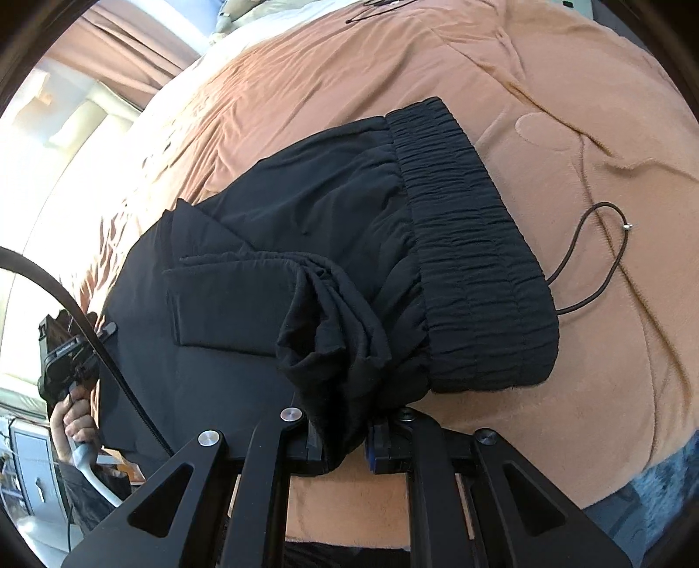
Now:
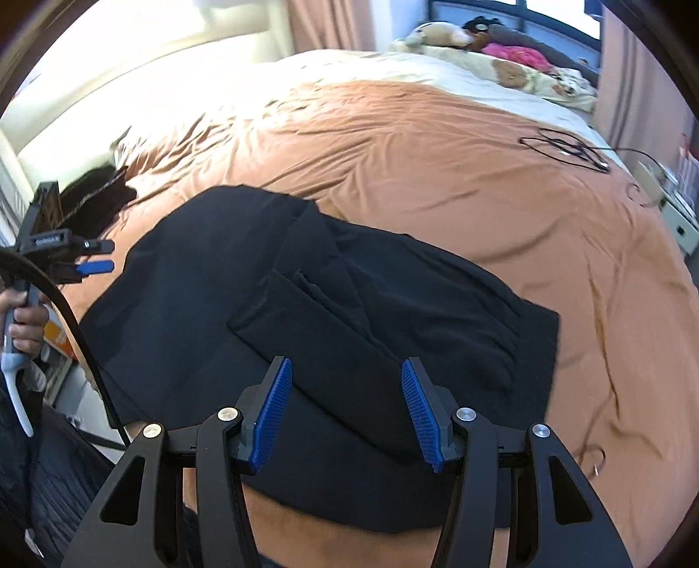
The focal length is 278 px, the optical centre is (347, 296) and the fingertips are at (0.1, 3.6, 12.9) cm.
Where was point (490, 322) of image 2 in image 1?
[362, 157]
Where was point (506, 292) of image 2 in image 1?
[365, 123]
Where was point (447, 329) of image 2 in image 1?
[324, 195]
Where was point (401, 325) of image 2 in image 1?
[285, 231]
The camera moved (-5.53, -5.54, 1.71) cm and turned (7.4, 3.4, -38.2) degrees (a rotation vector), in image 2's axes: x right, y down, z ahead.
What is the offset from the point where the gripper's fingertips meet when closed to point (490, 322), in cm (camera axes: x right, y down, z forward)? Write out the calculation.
Match in image 1: (362, 157)
Lens distortion: too large to triangulate
Depth by eye ≈ 21.3 cm
Right of the camera ≈ 12.2 cm
Down from the camera ≈ 2.2 cm
Offset = (right, down, depth) - fingertips = (12.2, 2.2, 21.3) - (0.1, 3.6, 12.9) = (12.1, -1.4, 8.4) cm
If I closed now, would that point be between the fingertips? no
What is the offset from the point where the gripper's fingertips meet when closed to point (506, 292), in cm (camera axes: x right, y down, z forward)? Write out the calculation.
Match in image 1: (365, 123)
Lens distortion: too large to triangulate
Depth by eye ≈ 22.5 cm
Right of the camera ≈ 14.6 cm
Down from the camera ≈ -0.3 cm
Offset = (right, down, depth) - fingertips = (14.6, -0.3, 22.5) - (0.1, 3.6, 12.9) = (14.5, -3.9, 9.6) cm
If I closed now, would that point be between the fingertips? no
